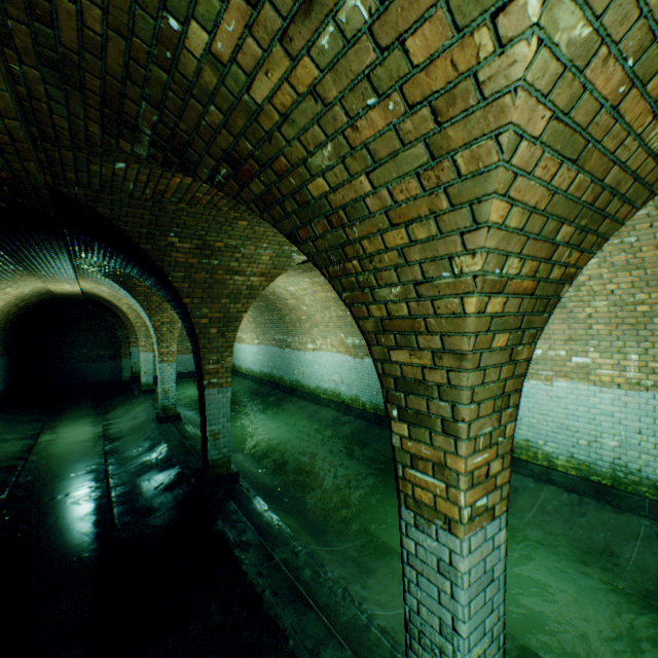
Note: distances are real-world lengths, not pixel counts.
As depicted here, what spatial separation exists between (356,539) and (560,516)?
3.28 meters

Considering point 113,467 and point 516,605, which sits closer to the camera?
point 516,605

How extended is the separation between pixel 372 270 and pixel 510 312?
0.72 metres

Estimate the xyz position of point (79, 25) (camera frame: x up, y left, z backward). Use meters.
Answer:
(1.32, 1.09, -1.43)

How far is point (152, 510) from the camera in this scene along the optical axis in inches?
229

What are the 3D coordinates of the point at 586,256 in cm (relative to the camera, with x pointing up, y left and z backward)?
(40, -143, -183)

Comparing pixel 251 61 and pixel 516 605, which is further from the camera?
pixel 516 605

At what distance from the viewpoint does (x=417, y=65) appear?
1023 millimetres

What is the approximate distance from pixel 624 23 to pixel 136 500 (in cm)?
807

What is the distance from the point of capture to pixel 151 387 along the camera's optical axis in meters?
14.2

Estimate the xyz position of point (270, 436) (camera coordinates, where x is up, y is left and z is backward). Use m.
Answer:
(-3.25, 1.76, -9.95)

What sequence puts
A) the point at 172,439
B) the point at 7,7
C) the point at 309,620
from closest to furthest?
the point at 7,7
the point at 309,620
the point at 172,439

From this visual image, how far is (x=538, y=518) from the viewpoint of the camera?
17.4 feet

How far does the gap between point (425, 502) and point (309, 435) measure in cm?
824

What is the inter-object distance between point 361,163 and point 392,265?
0.50 metres

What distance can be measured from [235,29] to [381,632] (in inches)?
177

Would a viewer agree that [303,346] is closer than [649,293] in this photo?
No

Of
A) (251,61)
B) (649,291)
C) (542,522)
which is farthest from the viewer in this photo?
(542,522)

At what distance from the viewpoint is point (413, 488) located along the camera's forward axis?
1.98m

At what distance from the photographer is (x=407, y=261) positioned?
62.1 inches

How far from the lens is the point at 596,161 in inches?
52.4

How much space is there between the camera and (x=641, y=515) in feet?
15.8

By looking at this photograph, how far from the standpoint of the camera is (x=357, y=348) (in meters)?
10.1
